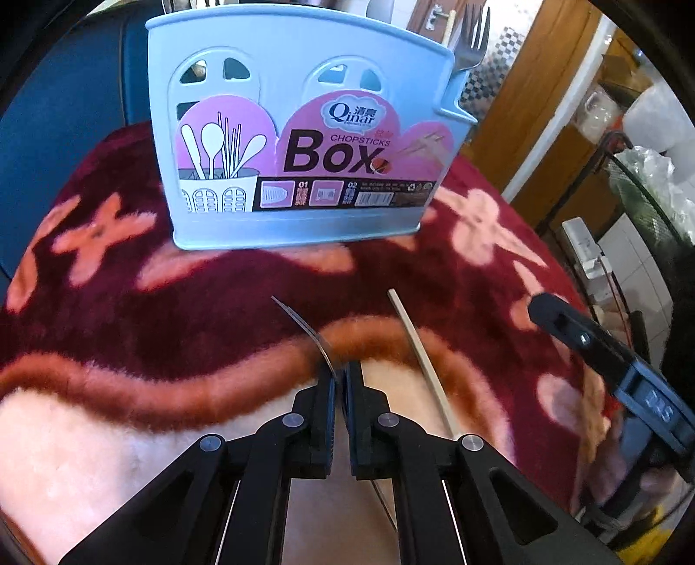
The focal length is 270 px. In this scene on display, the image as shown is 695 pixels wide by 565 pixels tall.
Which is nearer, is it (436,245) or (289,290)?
(289,290)

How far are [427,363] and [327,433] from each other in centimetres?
7.5

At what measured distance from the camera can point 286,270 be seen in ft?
0.50

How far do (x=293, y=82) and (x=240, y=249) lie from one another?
103 mm

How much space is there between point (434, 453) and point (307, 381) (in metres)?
0.07

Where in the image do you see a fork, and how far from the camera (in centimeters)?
(304, 330), 13.0 centimeters

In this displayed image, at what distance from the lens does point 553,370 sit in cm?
15.4

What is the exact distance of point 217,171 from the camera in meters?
0.11

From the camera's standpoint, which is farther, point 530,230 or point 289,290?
point 530,230

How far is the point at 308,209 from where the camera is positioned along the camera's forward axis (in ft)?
0.50

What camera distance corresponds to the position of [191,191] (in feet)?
0.39

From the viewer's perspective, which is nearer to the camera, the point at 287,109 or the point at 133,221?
the point at 287,109

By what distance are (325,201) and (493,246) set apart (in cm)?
17.0

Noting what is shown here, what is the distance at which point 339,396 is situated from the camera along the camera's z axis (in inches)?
4.20

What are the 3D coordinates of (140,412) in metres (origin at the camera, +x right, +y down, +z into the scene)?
(-0.089, 0.050, 0.086)

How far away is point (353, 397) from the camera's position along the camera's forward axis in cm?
9.0

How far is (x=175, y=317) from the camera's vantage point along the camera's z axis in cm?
11.7

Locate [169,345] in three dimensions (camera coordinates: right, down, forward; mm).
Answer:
(-83, 23, 108)
